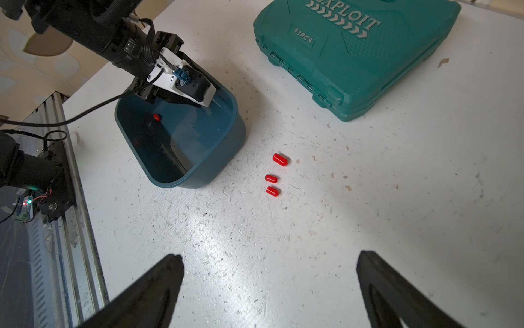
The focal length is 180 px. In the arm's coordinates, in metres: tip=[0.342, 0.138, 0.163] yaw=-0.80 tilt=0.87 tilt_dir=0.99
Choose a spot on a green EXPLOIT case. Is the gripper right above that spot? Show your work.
Green EXPLOIT case: pixel (348, 48)
Where the gripper would land: (296, 250)
Gap right in the picture ≈ 0.087 m
Gap up in the picture ≈ 0.237 m
Picture right, in the arm's axes = (cos(yaw), sin(yaw)) = (cos(-0.80), sin(-0.80)) = (0.697, -0.717)
Picture up, in the arm's axes = (-sin(yaw), cos(yaw)) = (0.717, 0.697)
Move = gap right × picture right + gap up × picture up = 0.087 × (0.697, -0.717) + 0.237 × (0.717, 0.697) = (0.231, 0.103) m
Target = tip + move = (0.342, 0.138) + (0.231, 0.103) = (0.573, 0.241) m
Distance to move = √(0.231² + 0.103²) = 0.253 m
Lined up (within 0.02 m)? 0.253 ≥ 0.02, so no
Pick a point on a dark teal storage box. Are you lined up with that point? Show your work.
Dark teal storage box: pixel (184, 147)
Where the gripper would land: (296, 250)
Gap right in the picture ≈ -0.200 m
Gap up in the picture ≈ 0.158 m
Picture right, in the arm's axes = (cos(yaw), sin(yaw)) = (cos(-0.80), sin(-0.80)) = (0.697, -0.717)
Picture up, in the arm's axes = (-sin(yaw), cos(yaw)) = (0.717, 0.697)
Move = gap right × picture right + gap up × picture up = -0.200 × (0.697, -0.717) + 0.158 × (0.717, 0.697) = (-0.026, 0.254) m
Target = tip + move = (0.342, 0.138) + (-0.026, 0.254) = (0.316, 0.392) m
Distance to move = √((-0.026)² + 0.254²) = 0.255 m
Lined up (within 0.02 m)? 0.255 ≥ 0.02, so no
